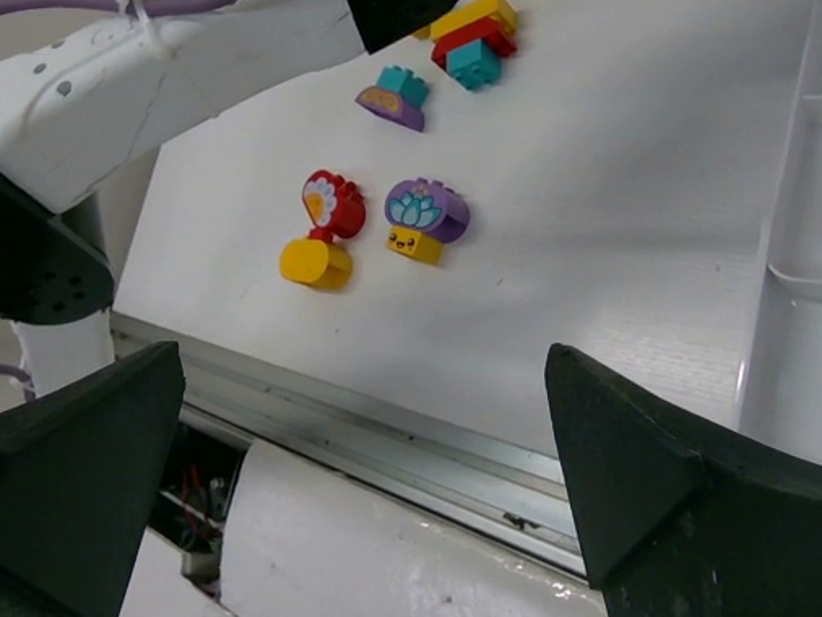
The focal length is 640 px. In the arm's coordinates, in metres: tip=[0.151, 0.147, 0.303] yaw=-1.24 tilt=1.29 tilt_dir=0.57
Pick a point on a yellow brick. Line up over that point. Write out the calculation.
Yellow brick: at (493, 5)
Spot straight below the gripper: (706, 442)
Gap right in the image ≈ -0.094 m
Gap up in the image ≈ 0.335 m
Image right, in the arm's axes = (cos(yaw), sin(yaw)) = (cos(-1.24), sin(-1.24)) = (0.325, -0.946)
Image up, in the arm's axes = (-sin(yaw), cos(yaw)) = (0.946, 0.325)
Move = gap right · image right + gap up · image up = -0.094 · (0.325, -0.946) + 0.335 · (0.946, 0.325) = (0.286, 0.198) m
Target = tip + move = (0.151, 0.147) + (0.286, 0.198) = (0.437, 0.345) m
Distance to move = √(0.286² + 0.198²) = 0.348 m
Lined up to begin with (within 0.02 m)? 0.348 ≥ 0.02, so no
